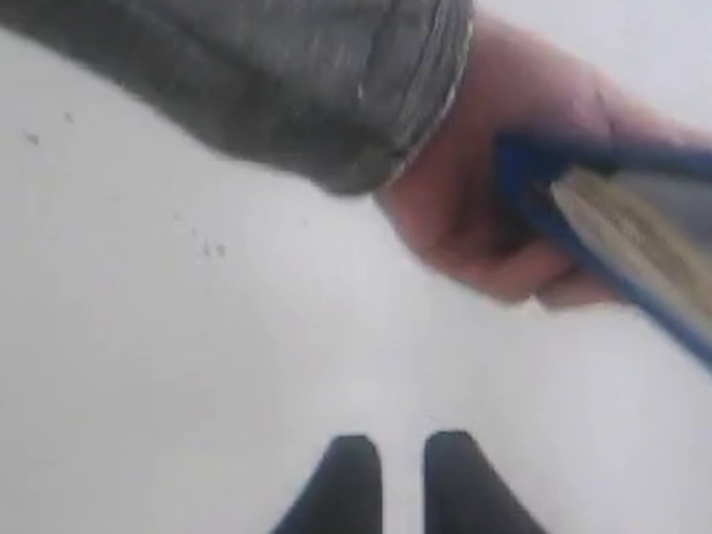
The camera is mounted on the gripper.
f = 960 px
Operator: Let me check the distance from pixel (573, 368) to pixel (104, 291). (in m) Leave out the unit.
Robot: 0.346
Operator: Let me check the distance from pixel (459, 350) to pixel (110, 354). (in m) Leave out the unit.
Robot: 0.242
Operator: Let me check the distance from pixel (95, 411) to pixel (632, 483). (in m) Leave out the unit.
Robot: 0.415
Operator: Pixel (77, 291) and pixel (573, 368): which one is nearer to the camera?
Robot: pixel (77, 291)
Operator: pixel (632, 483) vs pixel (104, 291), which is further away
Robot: pixel (632, 483)
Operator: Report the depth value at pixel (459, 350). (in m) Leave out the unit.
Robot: 0.693
